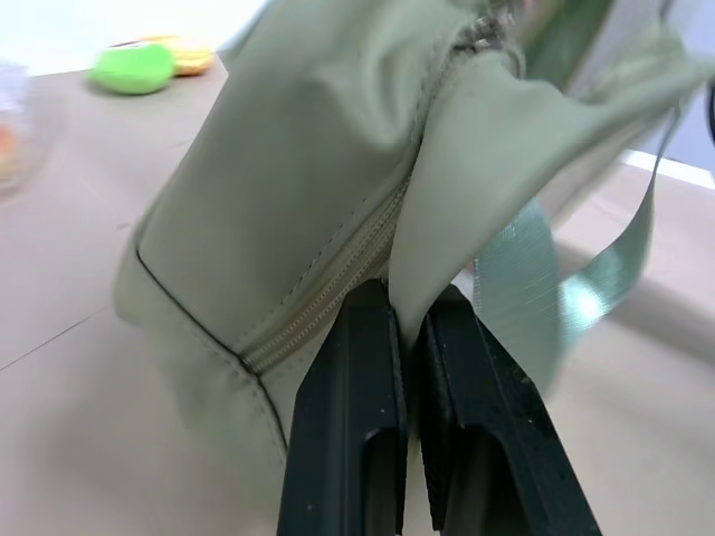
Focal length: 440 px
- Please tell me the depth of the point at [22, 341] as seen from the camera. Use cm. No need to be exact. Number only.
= 21
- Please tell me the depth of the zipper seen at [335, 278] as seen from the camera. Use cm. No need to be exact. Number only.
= 10
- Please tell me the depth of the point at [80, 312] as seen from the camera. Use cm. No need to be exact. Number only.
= 23
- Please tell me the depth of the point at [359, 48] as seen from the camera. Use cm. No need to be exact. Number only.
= 9
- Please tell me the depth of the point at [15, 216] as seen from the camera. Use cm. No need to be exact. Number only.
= 29
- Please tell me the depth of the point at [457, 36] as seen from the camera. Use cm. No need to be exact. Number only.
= 10
